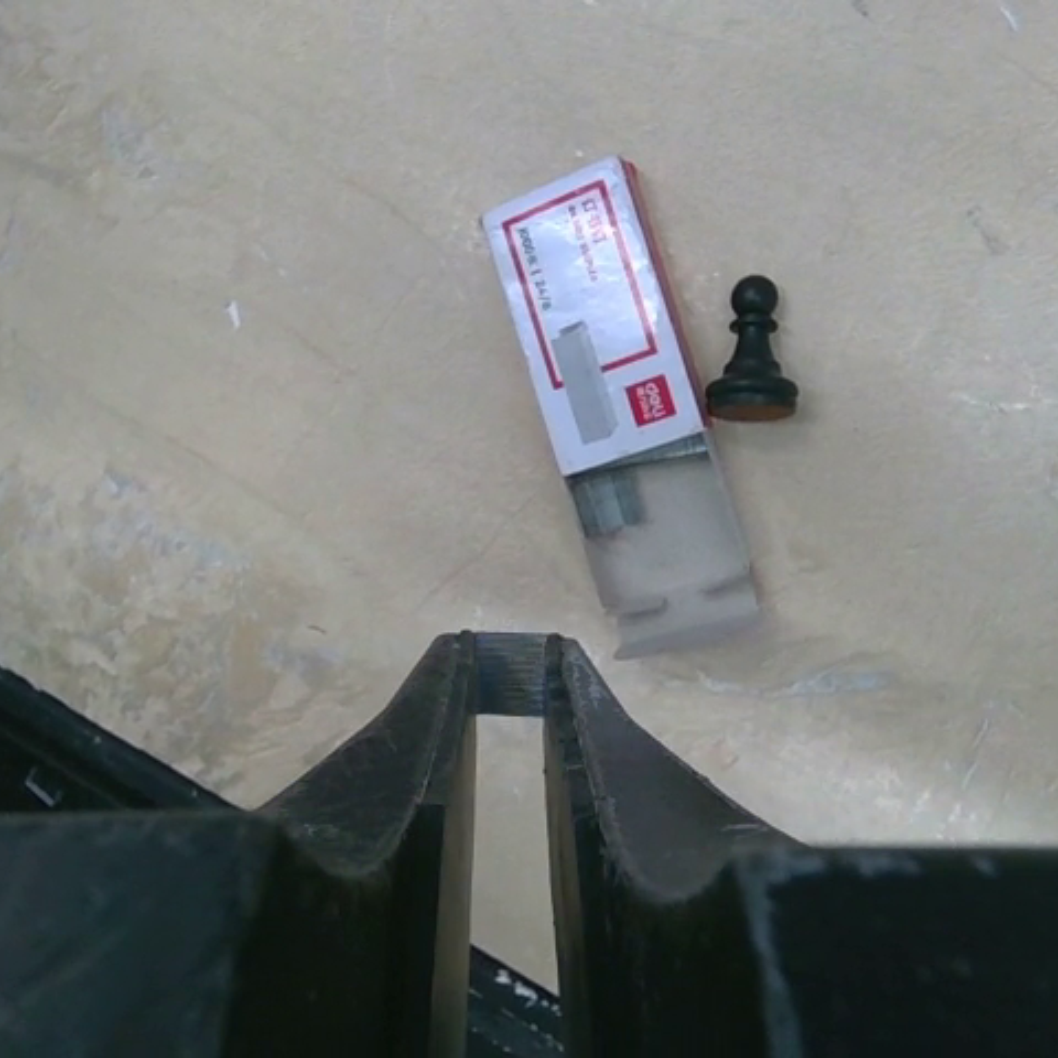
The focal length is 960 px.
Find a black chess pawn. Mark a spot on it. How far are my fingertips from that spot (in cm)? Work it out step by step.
Where the fingertips would meet: pixel (508, 712), depth ~ 14.8 cm
Black chess pawn: pixel (752, 395), depth ~ 21.4 cm
Forward = object depth - fingertip depth = 21.4 - 14.8 = 6.6 cm
Right of the fingertips ~ 5.4 cm
Down from the fingertips ~ -5.9 cm
Total distance = sqrt(forward**2 + right**2 + down**2) = sqrt(6.6**2 + 5.4**2 + (-5.9)**2) = 10.4 cm
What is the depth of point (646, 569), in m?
0.245
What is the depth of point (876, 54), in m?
0.213
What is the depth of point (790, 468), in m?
0.231
